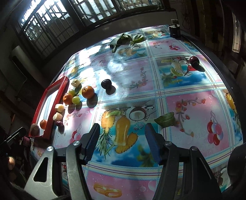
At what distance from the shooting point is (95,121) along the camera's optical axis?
202 millimetres

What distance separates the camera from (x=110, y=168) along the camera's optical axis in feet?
0.43

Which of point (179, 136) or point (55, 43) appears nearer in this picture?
point (179, 136)

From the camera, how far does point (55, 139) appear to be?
8.43 inches

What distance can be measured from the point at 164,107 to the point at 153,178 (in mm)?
126

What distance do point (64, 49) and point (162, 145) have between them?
177.3 centimetres

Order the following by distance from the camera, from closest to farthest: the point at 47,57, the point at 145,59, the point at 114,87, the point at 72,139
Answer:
1. the point at 72,139
2. the point at 114,87
3. the point at 145,59
4. the point at 47,57

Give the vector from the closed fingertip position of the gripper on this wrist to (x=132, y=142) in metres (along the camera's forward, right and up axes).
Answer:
(0.019, 0.016, -0.033)

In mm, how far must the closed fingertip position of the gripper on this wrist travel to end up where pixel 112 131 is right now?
54

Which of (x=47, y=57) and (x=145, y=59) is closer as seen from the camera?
(x=145, y=59)

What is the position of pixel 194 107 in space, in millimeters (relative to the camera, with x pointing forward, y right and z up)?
(137, 134, -11)

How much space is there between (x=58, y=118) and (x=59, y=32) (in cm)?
186.9

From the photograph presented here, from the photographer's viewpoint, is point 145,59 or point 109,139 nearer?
point 109,139

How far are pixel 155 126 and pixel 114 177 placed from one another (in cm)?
11.2

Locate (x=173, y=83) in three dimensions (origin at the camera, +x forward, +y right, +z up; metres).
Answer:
(0.184, 0.113, 0.039)

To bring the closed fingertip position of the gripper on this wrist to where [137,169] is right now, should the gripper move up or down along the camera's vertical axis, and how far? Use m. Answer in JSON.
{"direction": "down", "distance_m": 0.069}

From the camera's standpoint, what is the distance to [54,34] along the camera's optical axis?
109.6 centimetres

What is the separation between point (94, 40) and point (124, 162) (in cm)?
146.4

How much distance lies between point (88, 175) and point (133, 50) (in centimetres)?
41.5

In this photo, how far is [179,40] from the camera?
0.28 metres

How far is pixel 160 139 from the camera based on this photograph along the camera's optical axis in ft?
0.27

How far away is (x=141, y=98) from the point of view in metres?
0.19

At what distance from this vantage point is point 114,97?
22.3 cm

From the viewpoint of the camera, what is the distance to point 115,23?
0.93 m

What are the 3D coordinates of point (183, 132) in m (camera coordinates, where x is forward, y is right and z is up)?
(0.124, 0.100, -0.051)

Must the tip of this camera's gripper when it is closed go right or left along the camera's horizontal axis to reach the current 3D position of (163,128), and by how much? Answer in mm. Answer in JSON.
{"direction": "right", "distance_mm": 68}

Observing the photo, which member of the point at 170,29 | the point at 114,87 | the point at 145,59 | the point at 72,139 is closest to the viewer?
the point at 72,139
